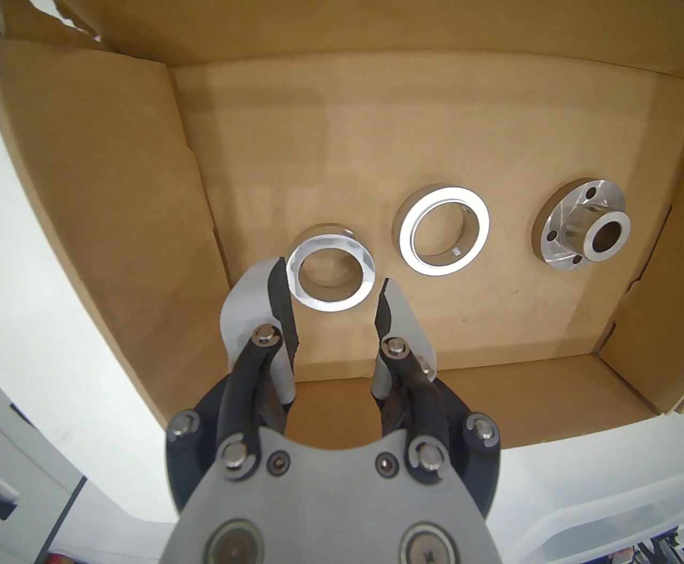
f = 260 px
The straight-line distance between the spot at 529,123 and the flanged hub at 582,229 is 6.4 centimeters.
The estimated distance from the spot at 446,98 to the spot at 168,360 is 17.9 centimeters.
The camera sees the flanged hub at 582,229 at a depth of 13.1 centimeters.
